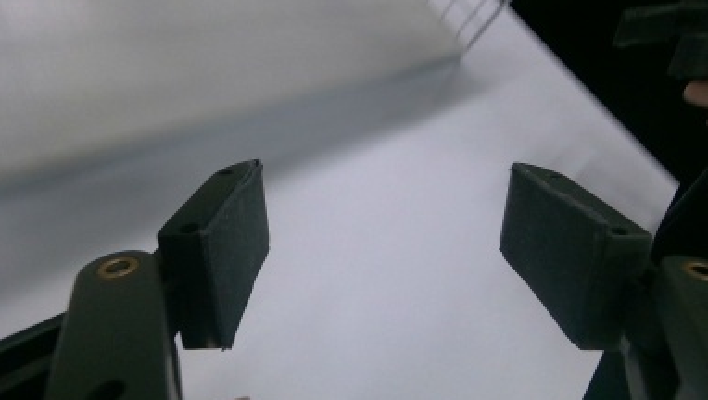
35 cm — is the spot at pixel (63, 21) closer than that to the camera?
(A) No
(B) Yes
(B) Yes

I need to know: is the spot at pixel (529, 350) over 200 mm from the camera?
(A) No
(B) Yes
(B) Yes

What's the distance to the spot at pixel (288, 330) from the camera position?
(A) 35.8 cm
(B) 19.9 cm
(B) 19.9 cm

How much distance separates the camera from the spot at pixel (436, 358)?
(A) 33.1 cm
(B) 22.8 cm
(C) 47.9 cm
(B) 22.8 cm

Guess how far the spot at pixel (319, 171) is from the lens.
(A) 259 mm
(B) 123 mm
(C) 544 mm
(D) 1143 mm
(A) 259 mm

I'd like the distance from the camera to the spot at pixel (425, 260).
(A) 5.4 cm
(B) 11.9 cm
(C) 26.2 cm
(C) 26.2 cm

